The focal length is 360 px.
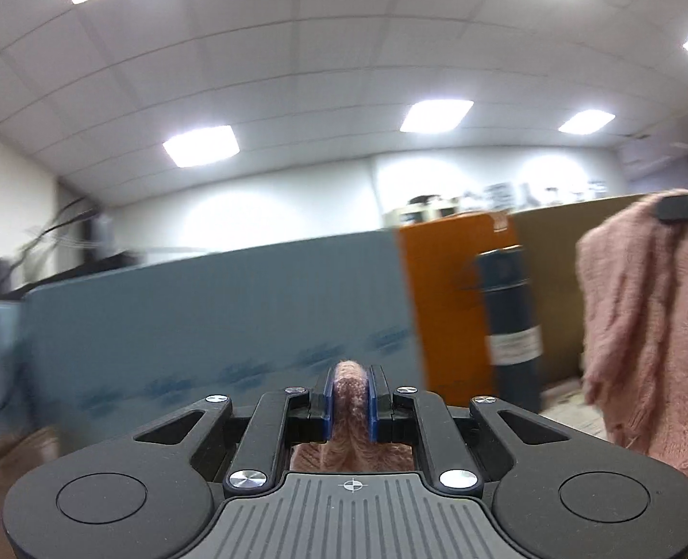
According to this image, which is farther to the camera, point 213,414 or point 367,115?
point 367,115

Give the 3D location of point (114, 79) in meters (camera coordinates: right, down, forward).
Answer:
(-1.530, -1.331, 1.751)

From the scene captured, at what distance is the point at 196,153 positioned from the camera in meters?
3.131

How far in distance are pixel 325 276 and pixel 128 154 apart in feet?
10.598

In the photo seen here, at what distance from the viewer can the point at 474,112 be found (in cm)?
336.7

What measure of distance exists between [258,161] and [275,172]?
33.2cm

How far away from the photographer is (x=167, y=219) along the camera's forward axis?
3777 mm

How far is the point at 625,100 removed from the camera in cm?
293.8

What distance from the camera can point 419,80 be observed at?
8.830ft

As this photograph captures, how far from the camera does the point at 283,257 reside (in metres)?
0.408

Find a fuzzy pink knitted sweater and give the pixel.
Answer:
(652, 321)

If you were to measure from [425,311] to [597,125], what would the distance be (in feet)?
16.781

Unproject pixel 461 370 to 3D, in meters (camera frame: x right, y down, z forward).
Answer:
(0.164, 0.128, 0.473)

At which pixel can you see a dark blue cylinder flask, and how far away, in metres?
[512,311], 0.414 metres

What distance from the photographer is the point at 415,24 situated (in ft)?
6.448

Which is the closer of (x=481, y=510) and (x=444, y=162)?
(x=481, y=510)

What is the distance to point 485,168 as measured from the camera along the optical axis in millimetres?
4229

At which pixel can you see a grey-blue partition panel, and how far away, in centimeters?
[209, 316], 37.3 centimeters

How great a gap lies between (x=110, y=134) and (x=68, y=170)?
28.19 inches

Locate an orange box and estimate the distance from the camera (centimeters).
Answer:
(450,292), 47.6 centimeters

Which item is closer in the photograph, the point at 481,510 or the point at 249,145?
the point at 481,510
